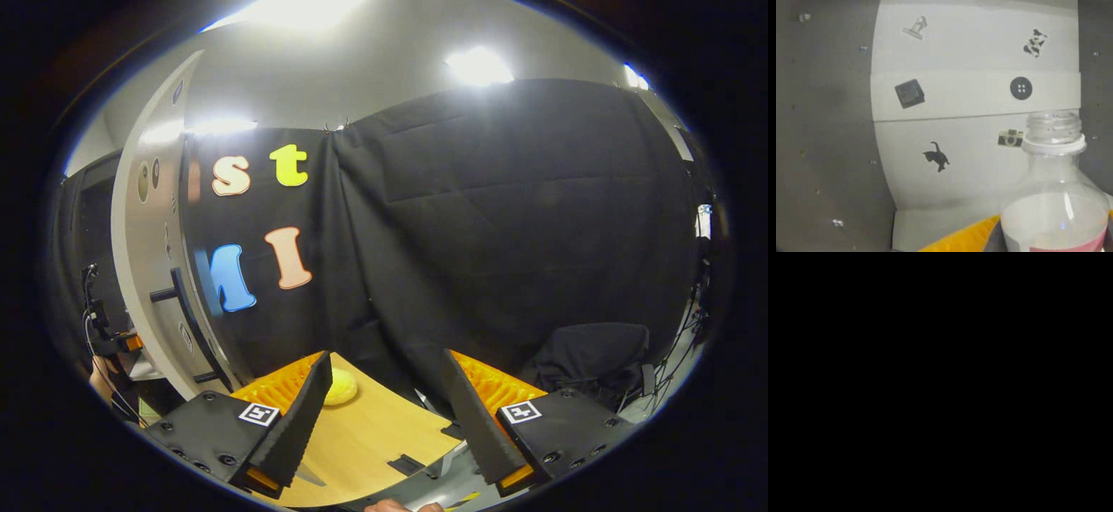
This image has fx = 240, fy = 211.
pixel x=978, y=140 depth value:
38.1 centimeters.
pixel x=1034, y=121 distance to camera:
10.2 centimeters.
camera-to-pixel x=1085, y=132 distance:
37.7 centimeters.
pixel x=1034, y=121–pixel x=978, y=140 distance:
28.1 centimeters.
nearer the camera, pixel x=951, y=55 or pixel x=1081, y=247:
Pixel x=1081, y=247.
